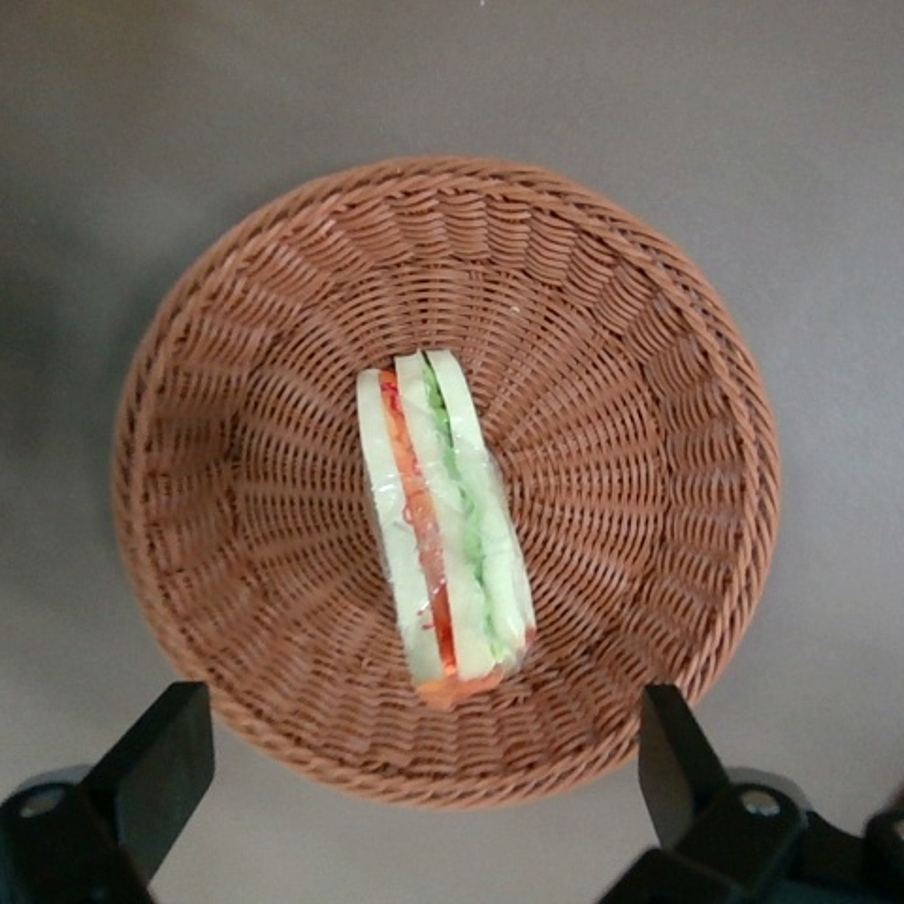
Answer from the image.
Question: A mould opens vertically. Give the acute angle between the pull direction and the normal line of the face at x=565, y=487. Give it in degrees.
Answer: 3

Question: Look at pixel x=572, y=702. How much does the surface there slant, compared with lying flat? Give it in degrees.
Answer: 61

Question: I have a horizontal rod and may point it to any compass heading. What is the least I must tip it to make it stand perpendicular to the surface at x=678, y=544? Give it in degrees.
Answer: 27

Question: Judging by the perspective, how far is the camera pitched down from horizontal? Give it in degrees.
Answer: 80

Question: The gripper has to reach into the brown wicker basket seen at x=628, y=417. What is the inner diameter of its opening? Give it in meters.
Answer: 0.273

